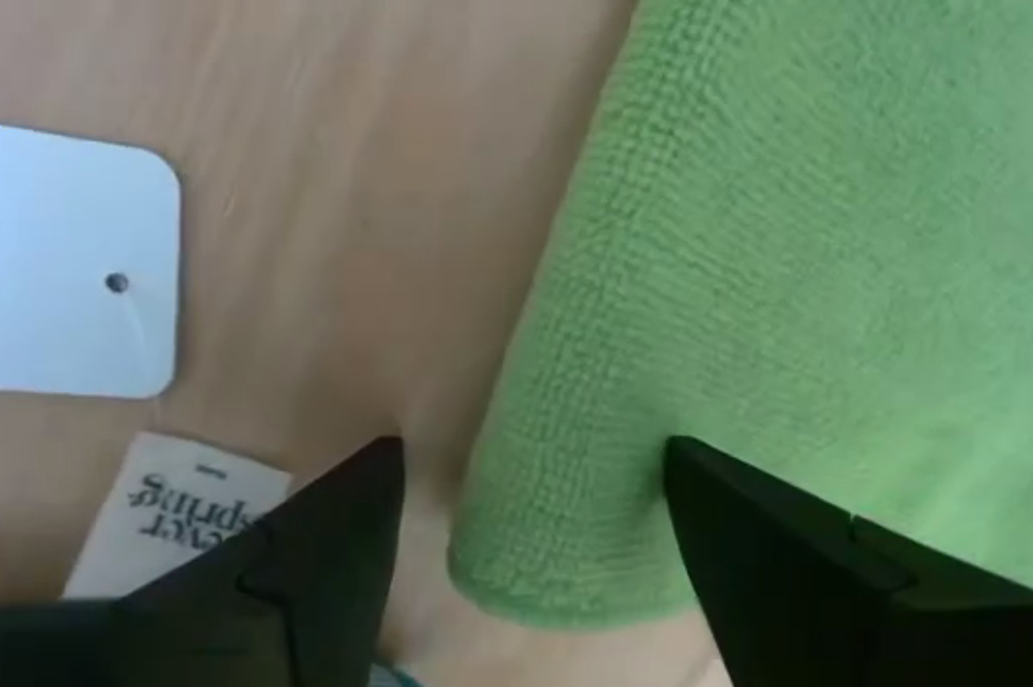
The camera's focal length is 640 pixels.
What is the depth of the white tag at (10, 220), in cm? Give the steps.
Physical size ≈ 3.4 cm
Opposite edges: (0, 388), (17, 128)
Size in the image = √((17 − 0)² + (388 − 128)²) = 261 px
Depth = focal length × physical size ÷ size in the image = 640 × 3.4 ÷ 261 = 8.3 cm
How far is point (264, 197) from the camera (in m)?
0.085
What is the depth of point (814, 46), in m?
0.096
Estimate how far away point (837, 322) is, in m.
0.118
